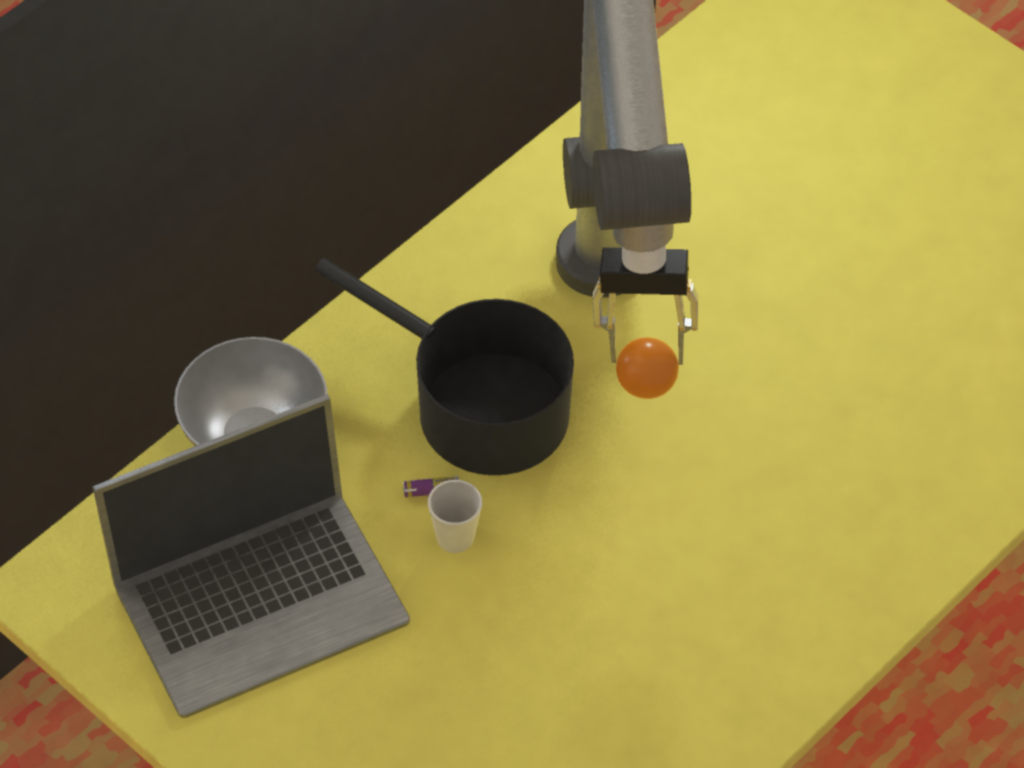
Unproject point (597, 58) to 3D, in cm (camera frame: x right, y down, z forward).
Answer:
(10.5, -39.9, 389.6)

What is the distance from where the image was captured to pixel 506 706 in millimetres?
3854

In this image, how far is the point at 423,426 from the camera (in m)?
4.08

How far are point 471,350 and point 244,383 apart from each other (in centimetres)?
29.9

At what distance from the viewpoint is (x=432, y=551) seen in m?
3.99

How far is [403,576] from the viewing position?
3963mm

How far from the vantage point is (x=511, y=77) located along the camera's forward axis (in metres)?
4.88

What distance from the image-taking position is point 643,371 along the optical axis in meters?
3.81

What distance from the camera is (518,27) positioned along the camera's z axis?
189.30 inches

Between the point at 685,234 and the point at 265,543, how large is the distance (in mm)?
746

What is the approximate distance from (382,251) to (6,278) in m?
0.88

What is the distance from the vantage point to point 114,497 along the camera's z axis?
3819 mm

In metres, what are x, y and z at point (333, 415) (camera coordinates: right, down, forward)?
(-0.231, 0.041, 4.109)

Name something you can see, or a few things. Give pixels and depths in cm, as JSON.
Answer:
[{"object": "battery", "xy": [423, 486], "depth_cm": 402.0}, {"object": "cup", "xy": [455, 514], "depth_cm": 399.8}]

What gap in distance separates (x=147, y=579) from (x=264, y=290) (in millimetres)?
839

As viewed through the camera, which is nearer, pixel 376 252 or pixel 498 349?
pixel 498 349

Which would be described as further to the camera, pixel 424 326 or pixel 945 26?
pixel 945 26
